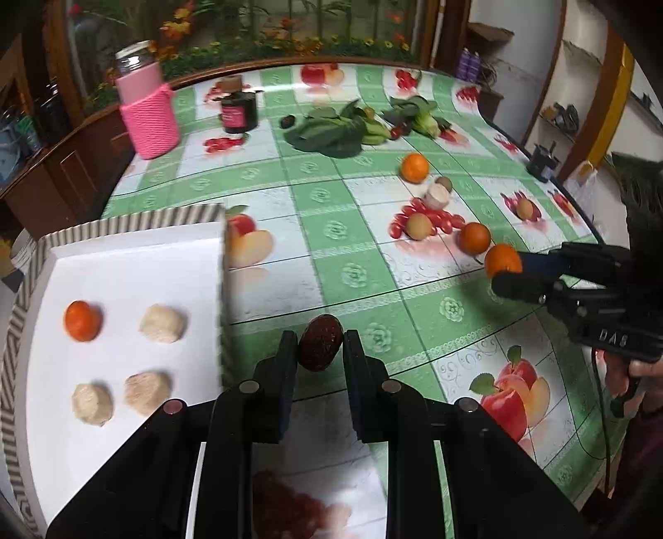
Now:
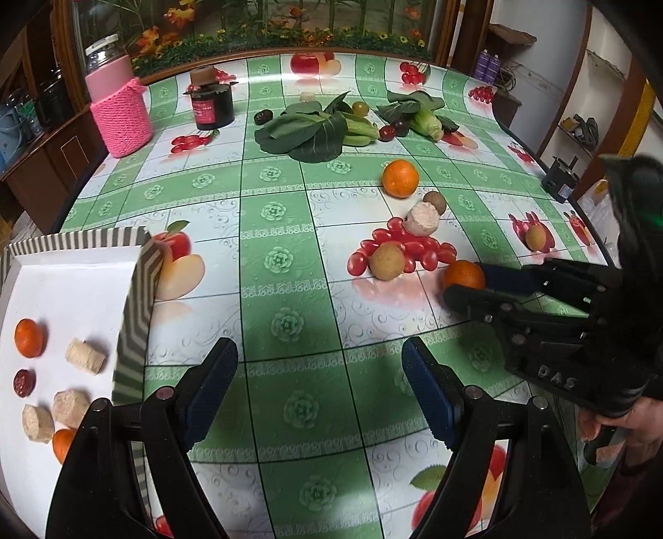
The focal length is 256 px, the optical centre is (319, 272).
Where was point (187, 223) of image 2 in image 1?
[245, 207]
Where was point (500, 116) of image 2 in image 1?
[485, 112]
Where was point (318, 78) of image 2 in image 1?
[325, 87]
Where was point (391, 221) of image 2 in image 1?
[413, 200]
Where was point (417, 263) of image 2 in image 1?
[438, 229]
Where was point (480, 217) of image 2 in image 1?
[478, 195]
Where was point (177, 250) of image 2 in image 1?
[242, 228]
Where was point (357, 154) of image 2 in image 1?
[374, 151]
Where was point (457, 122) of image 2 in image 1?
[449, 121]
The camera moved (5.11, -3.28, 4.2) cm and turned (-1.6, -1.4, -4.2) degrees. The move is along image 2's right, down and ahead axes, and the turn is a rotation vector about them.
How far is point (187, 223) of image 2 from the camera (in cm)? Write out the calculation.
Same point in image 1: (245, 207)
Lens distortion: too large to triangulate
Estimated depth ≈ 19.3 cm
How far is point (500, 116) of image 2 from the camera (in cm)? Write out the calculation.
Same point in image 1: (485, 112)
Lens distortion: too large to triangulate
Estimated depth ≈ 104.7 cm
